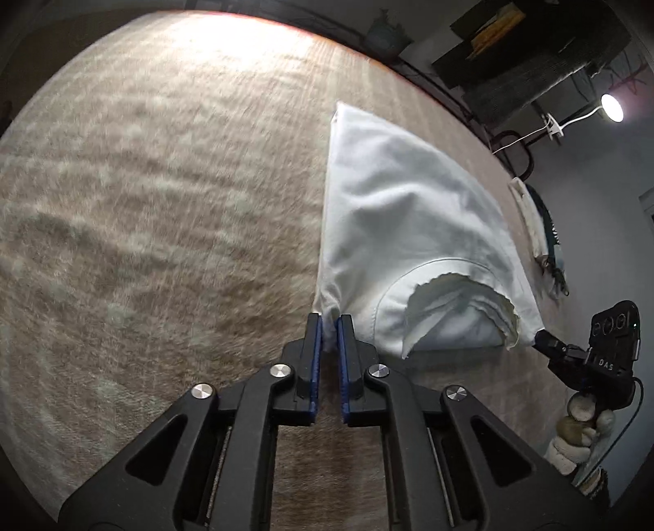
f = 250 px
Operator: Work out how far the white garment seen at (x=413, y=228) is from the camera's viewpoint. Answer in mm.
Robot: 165 millimeters
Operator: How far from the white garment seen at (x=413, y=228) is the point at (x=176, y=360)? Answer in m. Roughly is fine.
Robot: 0.16 meters
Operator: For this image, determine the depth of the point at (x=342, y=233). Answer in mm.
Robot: 144 millimeters
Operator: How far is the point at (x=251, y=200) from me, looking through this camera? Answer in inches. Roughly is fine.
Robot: 6 inches
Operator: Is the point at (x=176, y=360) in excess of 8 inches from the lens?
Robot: No
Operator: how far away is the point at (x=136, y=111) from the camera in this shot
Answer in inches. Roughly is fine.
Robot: 5 inches
